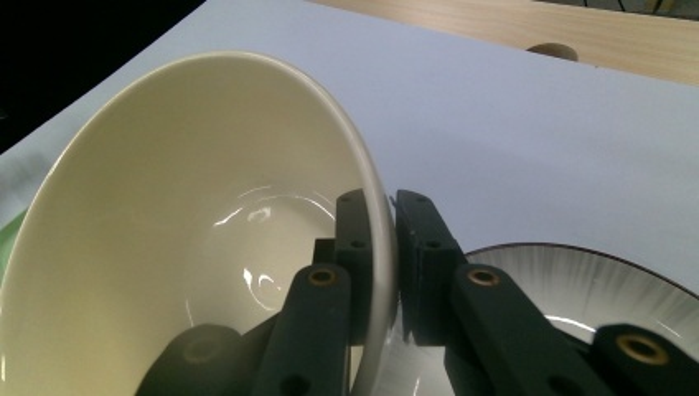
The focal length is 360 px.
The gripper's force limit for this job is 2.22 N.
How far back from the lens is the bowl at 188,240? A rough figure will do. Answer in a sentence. The z-distance from the camera to the bowl at 188,240 is 160 mm.
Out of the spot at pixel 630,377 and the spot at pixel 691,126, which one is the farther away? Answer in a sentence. Comparing how far the spot at pixel 630,377 and the spot at pixel 691,126 are from the camera, the farther is the spot at pixel 691,126.
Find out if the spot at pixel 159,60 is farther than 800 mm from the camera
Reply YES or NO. NO
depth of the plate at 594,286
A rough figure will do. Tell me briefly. The plate at 594,286 is at a depth of 186 mm.
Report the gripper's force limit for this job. 2.22 N
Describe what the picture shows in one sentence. A dark two-fingered gripper holds the rim of a cream bowl above a white surface, with a dark-rimmed grey dish beside it.
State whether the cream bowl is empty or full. Empty
